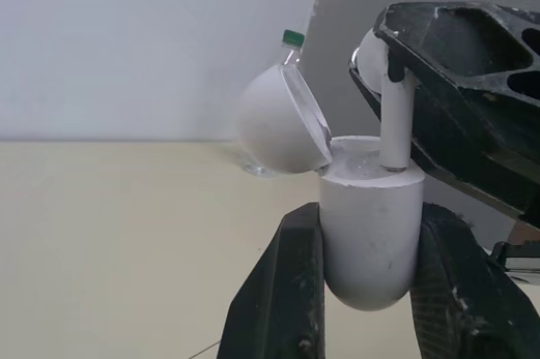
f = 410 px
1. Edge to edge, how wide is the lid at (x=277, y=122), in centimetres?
Just about 1.7 centimetres.
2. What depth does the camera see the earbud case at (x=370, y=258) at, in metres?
I'd say 0.076 metres.
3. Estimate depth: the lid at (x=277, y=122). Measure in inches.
I'd say 2.9 inches.
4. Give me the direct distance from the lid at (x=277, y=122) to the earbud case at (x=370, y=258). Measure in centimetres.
Roughly 3.0 centimetres.
